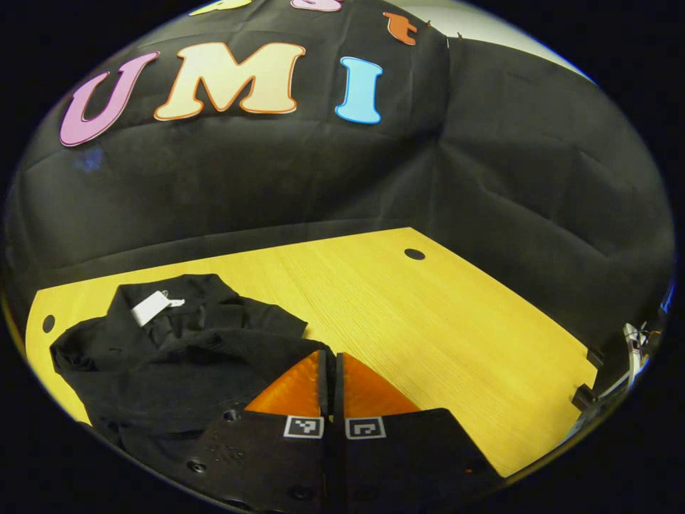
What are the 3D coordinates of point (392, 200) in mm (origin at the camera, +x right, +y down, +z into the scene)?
(175, -226, 757)

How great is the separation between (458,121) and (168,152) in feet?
2.99

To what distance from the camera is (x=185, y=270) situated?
0.34 m

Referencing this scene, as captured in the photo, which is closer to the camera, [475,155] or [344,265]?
[344,265]

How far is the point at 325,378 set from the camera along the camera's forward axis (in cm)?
9.5

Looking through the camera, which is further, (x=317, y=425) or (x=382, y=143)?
(x=382, y=143)

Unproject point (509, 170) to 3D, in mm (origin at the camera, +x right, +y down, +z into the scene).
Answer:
(591, -344, 578)

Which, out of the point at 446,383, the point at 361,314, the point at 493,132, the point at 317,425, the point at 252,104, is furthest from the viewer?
the point at 493,132

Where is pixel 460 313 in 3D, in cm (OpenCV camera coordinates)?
(21.2, 11.3, 35.5)

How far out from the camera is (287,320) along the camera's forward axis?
0.28 metres

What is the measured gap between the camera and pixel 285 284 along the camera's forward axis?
361mm

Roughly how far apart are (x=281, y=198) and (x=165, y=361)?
19.60 inches

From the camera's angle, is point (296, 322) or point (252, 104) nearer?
point (296, 322)

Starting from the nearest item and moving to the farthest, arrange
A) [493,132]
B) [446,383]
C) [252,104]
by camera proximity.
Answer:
[446,383]
[252,104]
[493,132]

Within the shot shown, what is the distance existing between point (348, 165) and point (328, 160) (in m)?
0.07

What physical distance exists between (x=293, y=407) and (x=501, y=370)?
34.2 cm

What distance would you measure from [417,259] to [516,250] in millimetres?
494

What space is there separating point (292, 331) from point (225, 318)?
0.09 meters

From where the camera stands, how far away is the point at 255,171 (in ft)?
1.57

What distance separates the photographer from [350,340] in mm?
282

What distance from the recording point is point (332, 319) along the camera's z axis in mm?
312

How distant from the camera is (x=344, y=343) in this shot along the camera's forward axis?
0.28m

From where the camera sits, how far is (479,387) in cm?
21.9
